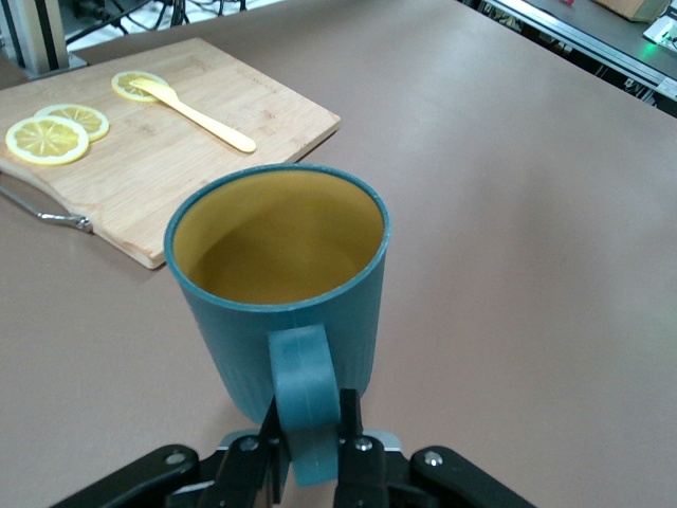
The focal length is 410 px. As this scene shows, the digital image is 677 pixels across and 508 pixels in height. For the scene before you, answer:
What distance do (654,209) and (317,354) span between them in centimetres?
83.1

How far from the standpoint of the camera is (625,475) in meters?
0.34

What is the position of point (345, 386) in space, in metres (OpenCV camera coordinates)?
(0.001, 0.049, 0.156)

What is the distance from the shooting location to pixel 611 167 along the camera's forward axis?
784mm

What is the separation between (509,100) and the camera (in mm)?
849

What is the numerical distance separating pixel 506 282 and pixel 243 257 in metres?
0.36

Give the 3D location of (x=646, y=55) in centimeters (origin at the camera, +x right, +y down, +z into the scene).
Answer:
(127.3, -84.7, 169.9)

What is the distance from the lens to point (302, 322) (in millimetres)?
121

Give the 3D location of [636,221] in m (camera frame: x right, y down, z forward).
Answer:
(0.481, -0.060, 0.663)

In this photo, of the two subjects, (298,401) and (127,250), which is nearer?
(298,401)

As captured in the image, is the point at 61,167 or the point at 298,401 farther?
the point at 61,167

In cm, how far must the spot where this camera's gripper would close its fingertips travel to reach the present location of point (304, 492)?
12.6

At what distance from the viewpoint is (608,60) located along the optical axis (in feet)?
5.34

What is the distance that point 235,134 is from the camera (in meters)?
0.44

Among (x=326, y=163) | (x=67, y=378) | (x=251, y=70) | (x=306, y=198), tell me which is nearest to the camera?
(x=306, y=198)

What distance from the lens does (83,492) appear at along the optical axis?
0.314 ft

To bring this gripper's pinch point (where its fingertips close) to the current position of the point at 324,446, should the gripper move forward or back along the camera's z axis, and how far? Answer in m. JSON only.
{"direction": "back", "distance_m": 0.038}

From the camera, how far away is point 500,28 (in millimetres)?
1243

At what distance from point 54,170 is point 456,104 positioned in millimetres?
636

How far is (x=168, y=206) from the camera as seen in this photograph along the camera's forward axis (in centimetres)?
35.6

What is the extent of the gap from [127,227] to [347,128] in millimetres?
333

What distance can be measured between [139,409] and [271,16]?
28.23 inches

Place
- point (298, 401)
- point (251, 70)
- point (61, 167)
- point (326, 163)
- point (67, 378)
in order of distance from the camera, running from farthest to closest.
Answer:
point (251, 70) → point (326, 163) → point (61, 167) → point (67, 378) → point (298, 401)

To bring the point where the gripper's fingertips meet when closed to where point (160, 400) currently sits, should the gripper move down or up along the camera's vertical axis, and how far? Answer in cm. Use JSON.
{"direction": "down", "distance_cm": 3.1}

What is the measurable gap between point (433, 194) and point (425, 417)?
0.976 feet

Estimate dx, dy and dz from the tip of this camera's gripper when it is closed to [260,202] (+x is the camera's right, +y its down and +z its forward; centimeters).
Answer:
(-2.3, -8.5, 0.2)

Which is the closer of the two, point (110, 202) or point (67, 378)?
point (67, 378)
